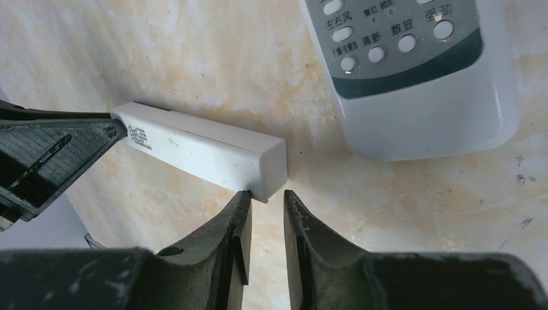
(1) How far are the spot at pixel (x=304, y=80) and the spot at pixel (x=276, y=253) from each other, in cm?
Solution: 13.1 cm
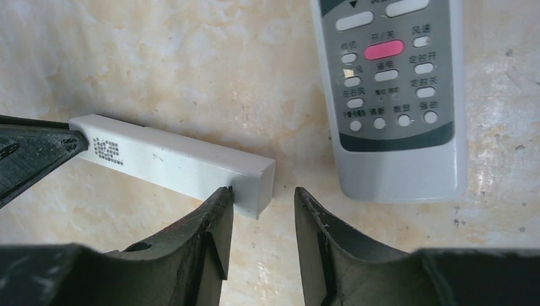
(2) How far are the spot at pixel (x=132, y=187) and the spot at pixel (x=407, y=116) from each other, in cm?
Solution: 20.8 cm
